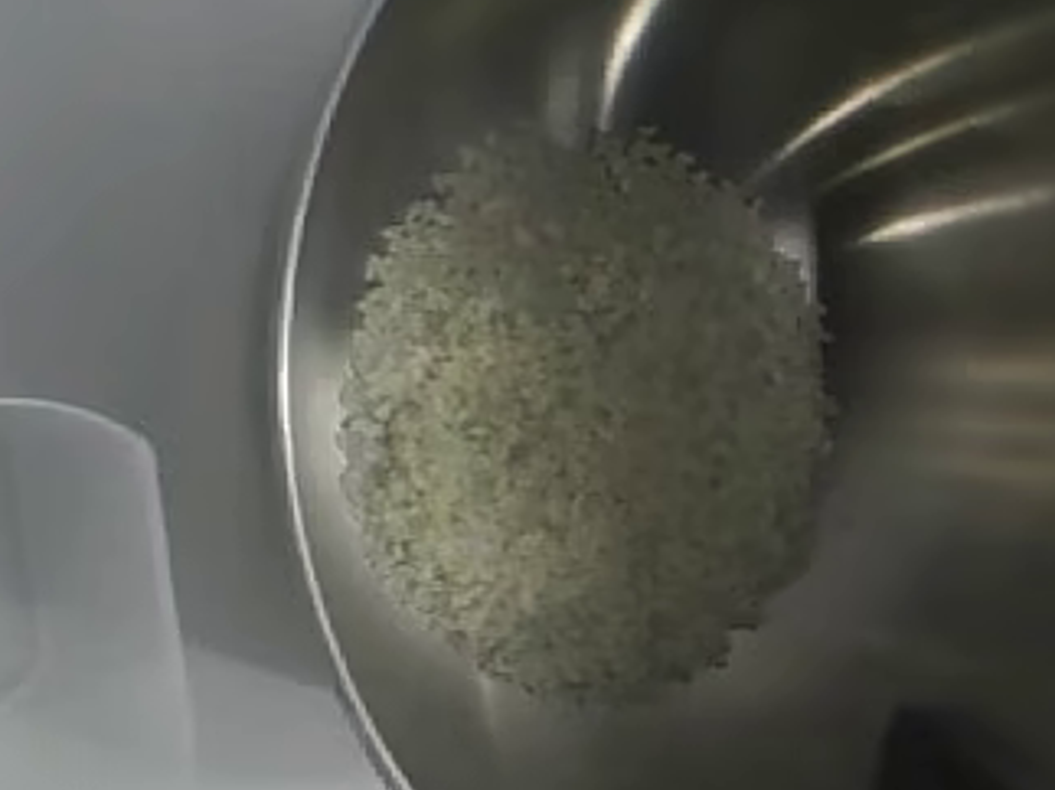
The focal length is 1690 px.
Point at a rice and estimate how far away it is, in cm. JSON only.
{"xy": [586, 409], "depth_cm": 36.9}
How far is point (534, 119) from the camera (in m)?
0.36
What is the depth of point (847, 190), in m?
0.36
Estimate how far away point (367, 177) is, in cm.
34.6
